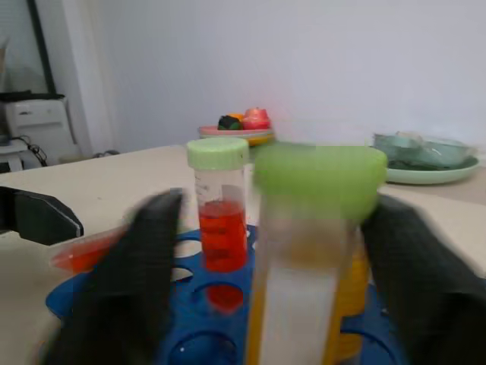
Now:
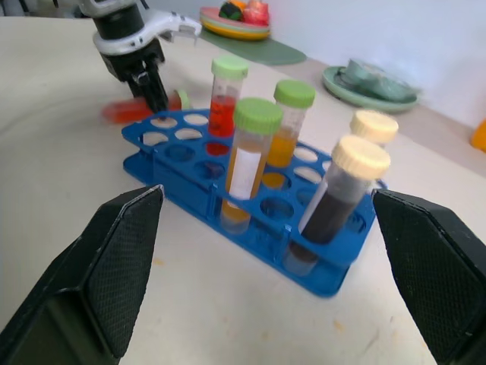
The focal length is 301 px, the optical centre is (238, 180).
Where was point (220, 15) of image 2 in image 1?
[219, 129]
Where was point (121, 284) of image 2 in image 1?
on the gripper
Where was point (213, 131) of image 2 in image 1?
[211, 266]
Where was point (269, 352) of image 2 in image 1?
out of view
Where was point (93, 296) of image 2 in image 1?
on the gripper
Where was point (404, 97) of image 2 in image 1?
[462, 161]
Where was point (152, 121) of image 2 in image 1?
hidden
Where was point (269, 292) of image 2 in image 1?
out of view
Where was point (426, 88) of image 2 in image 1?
[481, 145]
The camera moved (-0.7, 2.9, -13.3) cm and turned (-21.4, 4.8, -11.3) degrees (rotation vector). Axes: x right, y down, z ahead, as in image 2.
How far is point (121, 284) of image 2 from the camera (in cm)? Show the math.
Match in image 1: it moves with the camera, so can't triangulate
Depth by eye ≈ 6.8 cm
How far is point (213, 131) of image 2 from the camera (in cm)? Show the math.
Match in image 1: (211, 266)
Lens distortion: small
Without the rotation = (211, 266) rotated by (21.4, -4.8, 11.3) degrees = (181, 143)
Shift in x = 181 − 213 = -32 px
Pixels from centre = 181 − 238 = -57 px
Depth = (focal length × move right − pixels from centre × move ahead) ÷ shift = (301 × (-0.7) − (-57) × (-13.3)) ÷ (-32) = (-210.7 − 758.1) ÷ (-32) = -968.8 ÷ (-32) = 30.3 cm
